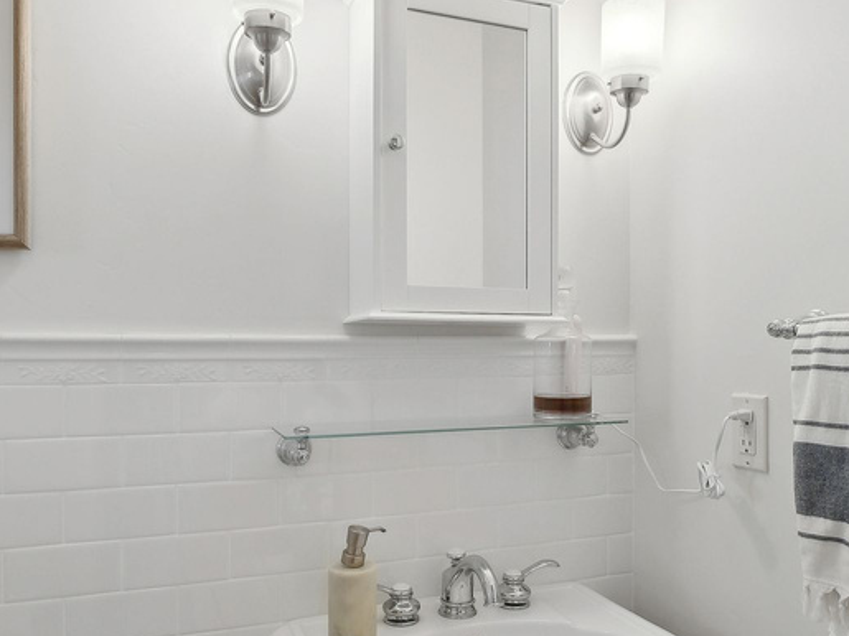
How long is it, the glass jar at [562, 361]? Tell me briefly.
It's 0.2 m long.
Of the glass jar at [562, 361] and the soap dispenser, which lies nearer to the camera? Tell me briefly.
The soap dispenser, it seems.
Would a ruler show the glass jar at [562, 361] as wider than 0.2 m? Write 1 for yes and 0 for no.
0
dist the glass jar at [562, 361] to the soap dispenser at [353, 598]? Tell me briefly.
It comes to 0.5 m.
